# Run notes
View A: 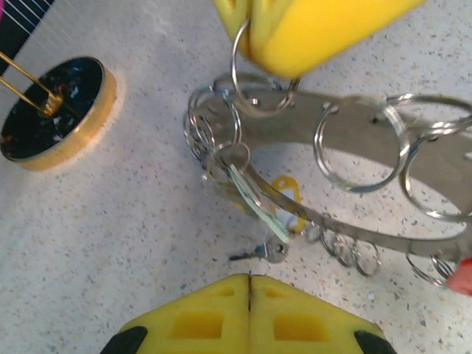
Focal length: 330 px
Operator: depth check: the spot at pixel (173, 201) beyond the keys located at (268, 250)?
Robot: yes
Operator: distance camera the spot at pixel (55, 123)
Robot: ~369 millimeters
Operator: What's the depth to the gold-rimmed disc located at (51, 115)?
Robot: ~380 millimeters
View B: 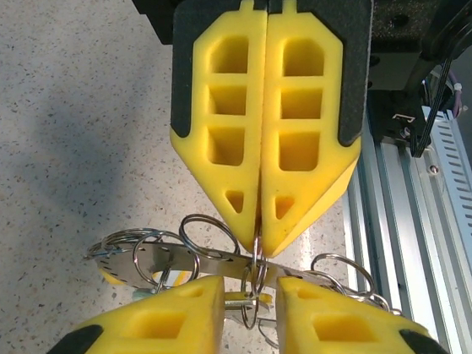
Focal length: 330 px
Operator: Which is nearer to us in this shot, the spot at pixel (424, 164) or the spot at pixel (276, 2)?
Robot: the spot at pixel (276, 2)
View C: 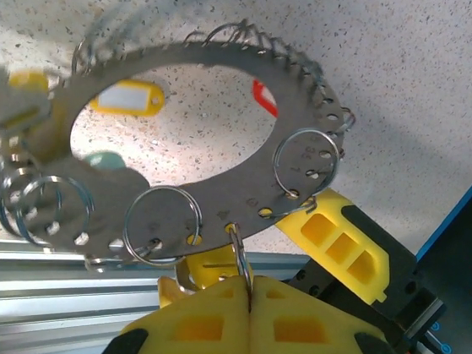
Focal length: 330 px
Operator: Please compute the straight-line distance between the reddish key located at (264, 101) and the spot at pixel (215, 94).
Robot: ~44 millimeters
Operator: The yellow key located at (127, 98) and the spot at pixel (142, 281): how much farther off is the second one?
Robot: ~102 millimeters
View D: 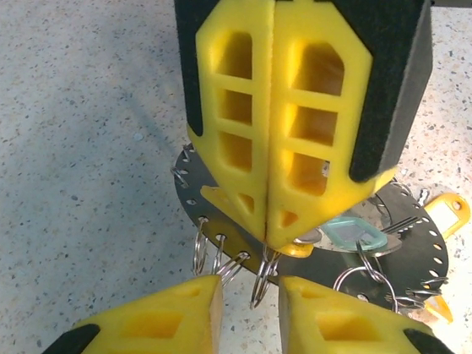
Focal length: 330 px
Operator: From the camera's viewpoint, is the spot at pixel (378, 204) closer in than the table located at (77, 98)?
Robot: yes
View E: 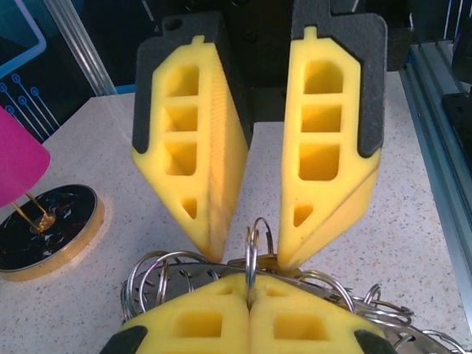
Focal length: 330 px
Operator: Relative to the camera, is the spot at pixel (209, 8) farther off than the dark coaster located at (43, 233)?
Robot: no
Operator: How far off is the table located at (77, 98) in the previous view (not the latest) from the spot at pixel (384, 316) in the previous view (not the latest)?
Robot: ~280 millimeters
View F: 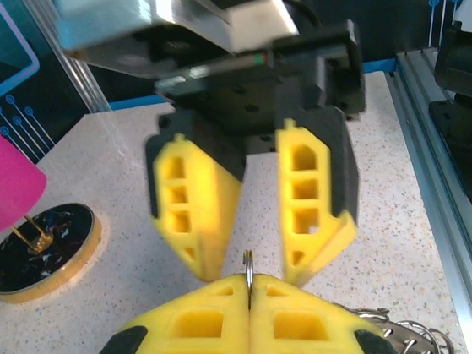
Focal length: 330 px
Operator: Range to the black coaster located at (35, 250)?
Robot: ~451 millimeters
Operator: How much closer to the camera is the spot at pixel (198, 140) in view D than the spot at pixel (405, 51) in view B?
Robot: 30 millimeters
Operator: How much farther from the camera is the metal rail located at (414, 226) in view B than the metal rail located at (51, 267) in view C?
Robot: 62 millimeters
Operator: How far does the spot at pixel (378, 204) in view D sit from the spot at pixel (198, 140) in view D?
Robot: ~101 millimeters
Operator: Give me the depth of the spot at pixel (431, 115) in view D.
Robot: ~226 millimeters
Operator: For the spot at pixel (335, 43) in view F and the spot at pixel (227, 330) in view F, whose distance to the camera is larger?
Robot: the spot at pixel (335, 43) in view F
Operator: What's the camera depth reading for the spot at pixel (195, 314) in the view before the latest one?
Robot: ~72 millimeters
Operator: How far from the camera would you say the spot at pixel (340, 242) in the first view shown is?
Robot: ~210 millimeters
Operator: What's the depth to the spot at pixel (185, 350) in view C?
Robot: ~59 millimeters
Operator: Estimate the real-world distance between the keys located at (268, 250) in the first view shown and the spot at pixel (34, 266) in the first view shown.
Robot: ~226 millimeters
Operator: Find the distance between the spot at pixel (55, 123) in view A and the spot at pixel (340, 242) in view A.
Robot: ~328 millimeters
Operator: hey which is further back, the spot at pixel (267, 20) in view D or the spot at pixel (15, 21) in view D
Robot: the spot at pixel (15, 21) in view D
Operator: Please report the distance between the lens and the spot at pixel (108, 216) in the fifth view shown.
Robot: ~468 millimeters
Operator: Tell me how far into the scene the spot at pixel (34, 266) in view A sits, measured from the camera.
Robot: ~307 millimeters
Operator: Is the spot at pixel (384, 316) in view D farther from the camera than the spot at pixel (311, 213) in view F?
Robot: no
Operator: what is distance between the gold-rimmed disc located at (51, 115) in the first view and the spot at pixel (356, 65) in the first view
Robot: ~333 millimeters
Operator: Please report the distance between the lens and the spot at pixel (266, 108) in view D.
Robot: ~71 millimeters
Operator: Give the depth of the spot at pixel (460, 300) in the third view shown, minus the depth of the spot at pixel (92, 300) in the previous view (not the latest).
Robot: 250 millimeters
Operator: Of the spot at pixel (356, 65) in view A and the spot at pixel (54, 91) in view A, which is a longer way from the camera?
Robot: the spot at pixel (54, 91) in view A
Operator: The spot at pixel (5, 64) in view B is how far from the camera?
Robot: ~333 millimeters
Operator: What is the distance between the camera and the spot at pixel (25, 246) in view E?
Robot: ~430 millimeters
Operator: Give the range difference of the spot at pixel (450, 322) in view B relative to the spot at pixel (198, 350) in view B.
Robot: ~220 millimeters
